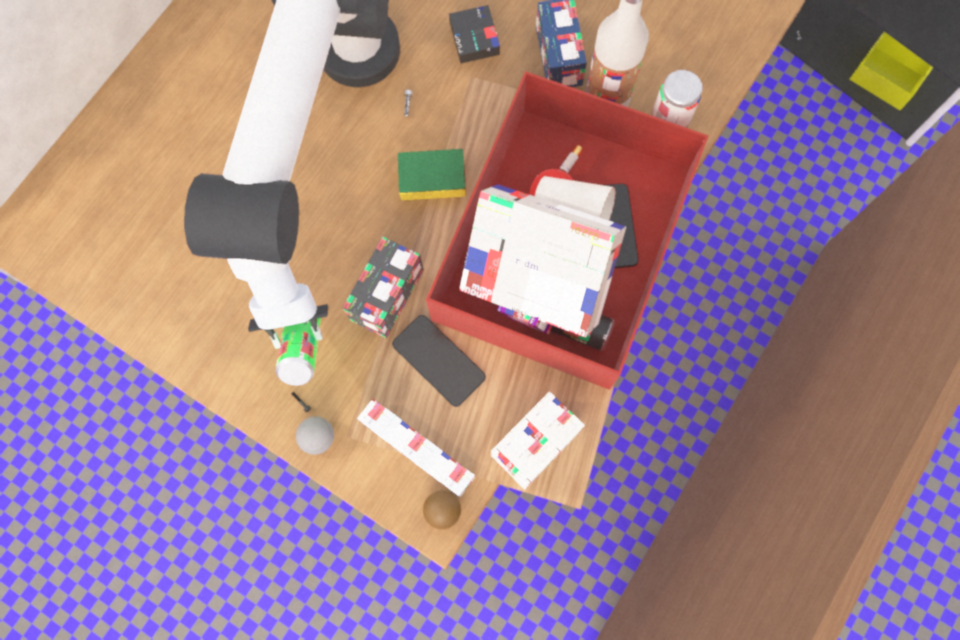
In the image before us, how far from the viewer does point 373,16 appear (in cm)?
134.1

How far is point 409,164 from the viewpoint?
142.9 centimetres

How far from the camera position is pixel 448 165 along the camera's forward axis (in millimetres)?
1427

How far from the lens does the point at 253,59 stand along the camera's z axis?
152.5cm

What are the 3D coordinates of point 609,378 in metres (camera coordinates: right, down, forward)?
(0.190, 0.086, 1.295)

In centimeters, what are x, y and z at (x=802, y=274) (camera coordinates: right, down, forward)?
(81.0, -11.4, 221.3)

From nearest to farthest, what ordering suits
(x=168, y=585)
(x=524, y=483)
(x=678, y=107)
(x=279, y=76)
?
1. (x=279, y=76)
2. (x=524, y=483)
3. (x=678, y=107)
4. (x=168, y=585)

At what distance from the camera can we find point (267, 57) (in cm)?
115.1

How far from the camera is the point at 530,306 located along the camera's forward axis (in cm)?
126.0

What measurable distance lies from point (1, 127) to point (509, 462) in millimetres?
939

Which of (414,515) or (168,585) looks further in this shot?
(168,585)

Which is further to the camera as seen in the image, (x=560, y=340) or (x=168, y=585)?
(x=168, y=585)

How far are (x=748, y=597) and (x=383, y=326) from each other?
2.079ft

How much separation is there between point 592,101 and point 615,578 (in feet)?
3.79

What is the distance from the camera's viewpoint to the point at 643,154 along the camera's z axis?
1463 millimetres

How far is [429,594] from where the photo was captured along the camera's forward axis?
2032mm

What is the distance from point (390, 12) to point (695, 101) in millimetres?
566
